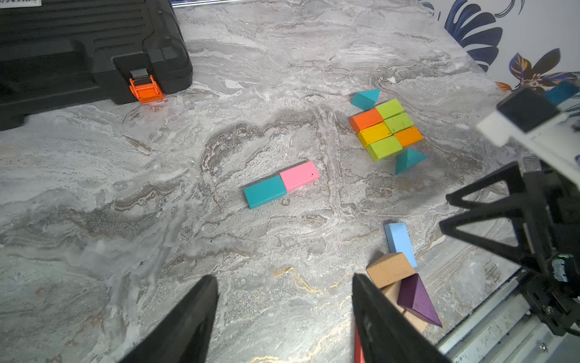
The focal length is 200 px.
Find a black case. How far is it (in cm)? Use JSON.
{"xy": [73, 46], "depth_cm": 27.4}
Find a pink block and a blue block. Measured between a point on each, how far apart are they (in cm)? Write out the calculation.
Pink block: pixel (297, 177), depth ~ 31.9 cm
Blue block: pixel (395, 230), depth ~ 31.4 cm
Offset in the image plane ~ 17.1 cm
Depth offset = 31.9 - 31.4 = 0.5 cm
Total distance = sqrt(offset in the image plane**2 + depth offset**2) = sqrt(17.1**2 + 0.5**2) = 17.1 cm
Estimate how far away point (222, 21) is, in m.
0.444
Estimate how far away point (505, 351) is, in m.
0.284
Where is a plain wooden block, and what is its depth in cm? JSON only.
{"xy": [391, 267], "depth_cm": 28.1}
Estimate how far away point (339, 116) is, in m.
0.398
